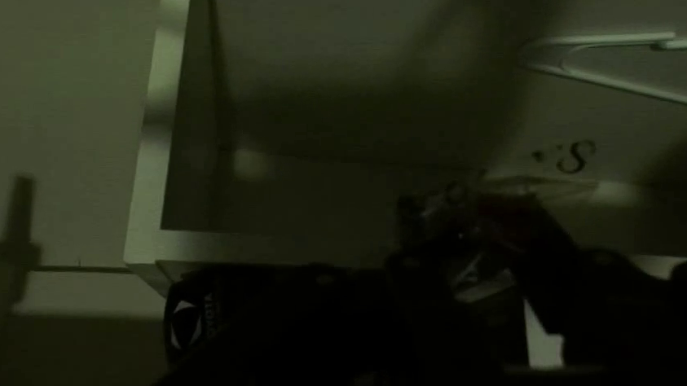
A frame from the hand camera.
Give the 3D distance separating the surface at <46, 220> and the surface at <545, 12>. Round it. Answer in a sentence. It's about 52 centimeters.
If I'm looking through this camera, how far away is the surface at <545, 12>? Round it. Tell me briefly. Roughly 39 centimeters.
Measure the surface at <394, 146> to the surface at <631, 270>, straight line. Round it. Tell me briefly. 52 centimeters
Are the camera and the surface at <631, 270> more than 5 centimeters apart? yep
What's the straight distance from the surface at <86, 120> over to the surface at <516, 2>? Round it. Tell me briefly. Looks like 48 centimeters.
Looking at this photo, what's the depth of the surface at <394, 146>? Round it. Tell me briefly. Close to 64 centimeters.
I'm trying to tell which is farther from the camera, the surface at <516, 2> or the surface at <86, 120>. Tell me briefly. The surface at <86, 120>.
